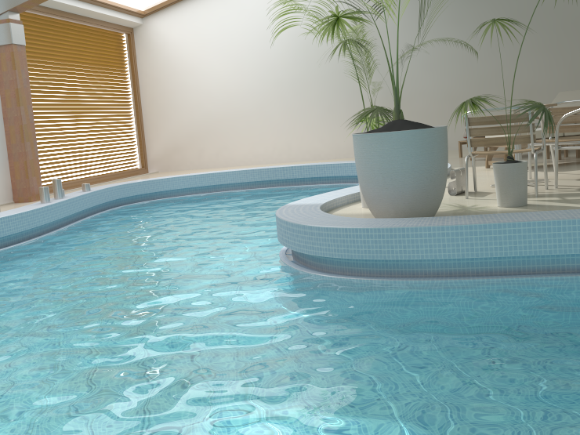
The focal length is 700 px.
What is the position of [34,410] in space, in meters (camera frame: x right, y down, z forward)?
(-1.00, 0.75, 2.68)

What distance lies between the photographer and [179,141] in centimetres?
1418

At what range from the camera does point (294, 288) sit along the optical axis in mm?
4357

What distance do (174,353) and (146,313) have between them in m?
0.82

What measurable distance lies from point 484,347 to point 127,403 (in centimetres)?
150

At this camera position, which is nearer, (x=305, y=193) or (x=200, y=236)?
(x=200, y=236)

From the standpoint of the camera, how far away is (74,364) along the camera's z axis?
10.5 feet

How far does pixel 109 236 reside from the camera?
734 centimetres

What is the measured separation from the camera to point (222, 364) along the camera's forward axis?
9.99 feet

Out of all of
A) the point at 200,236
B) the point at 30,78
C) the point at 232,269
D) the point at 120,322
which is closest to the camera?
the point at 120,322

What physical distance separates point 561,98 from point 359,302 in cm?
786

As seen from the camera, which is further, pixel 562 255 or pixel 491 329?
pixel 562 255

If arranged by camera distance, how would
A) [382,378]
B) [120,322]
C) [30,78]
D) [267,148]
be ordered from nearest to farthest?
1. [382,378]
2. [120,322]
3. [30,78]
4. [267,148]

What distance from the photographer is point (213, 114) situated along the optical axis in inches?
548

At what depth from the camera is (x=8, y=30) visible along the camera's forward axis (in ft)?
30.3

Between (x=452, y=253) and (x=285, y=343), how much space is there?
141 cm

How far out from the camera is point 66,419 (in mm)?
2570

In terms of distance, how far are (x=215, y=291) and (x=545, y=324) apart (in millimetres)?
2007

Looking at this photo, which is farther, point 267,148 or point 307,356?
point 267,148

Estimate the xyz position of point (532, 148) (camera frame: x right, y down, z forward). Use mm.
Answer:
(1958, -560, 5739)

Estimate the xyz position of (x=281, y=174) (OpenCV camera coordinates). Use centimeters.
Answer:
(-14, -70, 1131)

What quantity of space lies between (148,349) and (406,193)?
2.17 meters

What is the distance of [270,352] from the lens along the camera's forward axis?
10.4 feet
